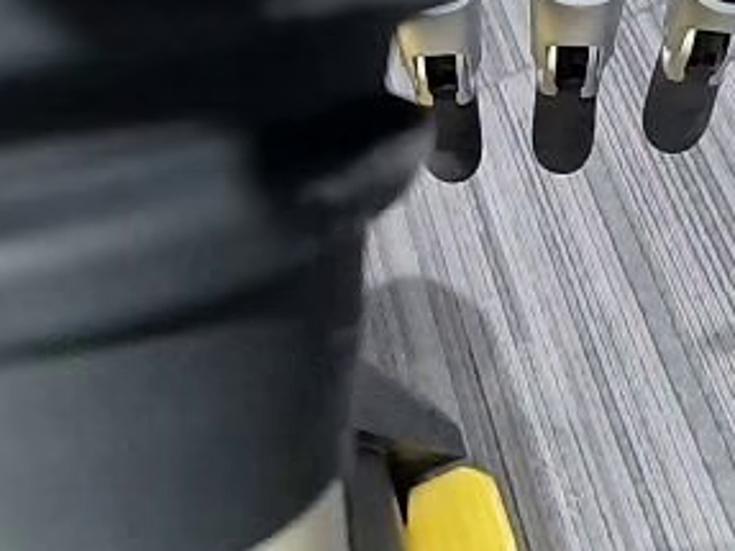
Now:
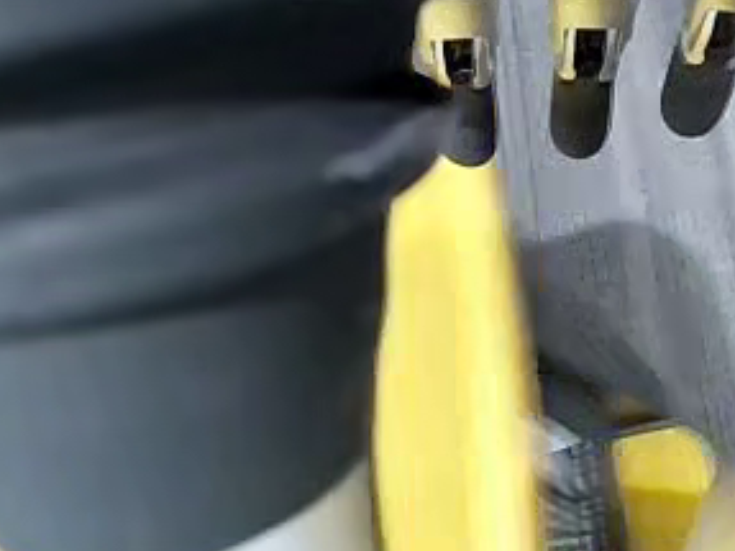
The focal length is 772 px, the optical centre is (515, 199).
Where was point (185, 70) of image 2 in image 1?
on the gripper
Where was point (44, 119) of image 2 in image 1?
on the gripper
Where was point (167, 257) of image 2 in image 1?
on the gripper
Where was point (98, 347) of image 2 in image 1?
on the gripper
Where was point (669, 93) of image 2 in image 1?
on the gripper
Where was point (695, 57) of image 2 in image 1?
on the gripper
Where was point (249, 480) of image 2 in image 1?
on the gripper
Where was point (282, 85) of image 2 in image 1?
on the gripper
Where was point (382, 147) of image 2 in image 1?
on the gripper
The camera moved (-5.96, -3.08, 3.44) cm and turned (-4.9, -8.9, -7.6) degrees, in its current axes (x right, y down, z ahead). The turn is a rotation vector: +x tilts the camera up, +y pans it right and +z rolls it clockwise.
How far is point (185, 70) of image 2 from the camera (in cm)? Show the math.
Same point in image 1: it moves with the camera, so can't triangulate
Depth by eye ≈ 4.8 cm
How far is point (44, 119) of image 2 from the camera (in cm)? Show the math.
Same point in image 1: it moves with the camera, so can't triangulate
Depth by eye ≈ 4.7 cm
